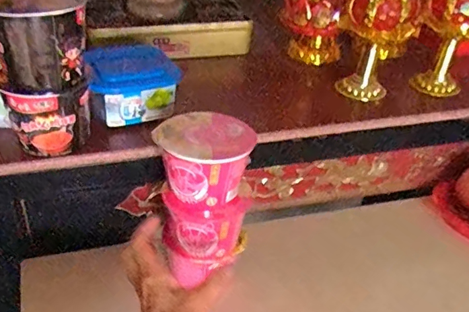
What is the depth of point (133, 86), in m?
0.534
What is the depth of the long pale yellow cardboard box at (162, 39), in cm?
71.8
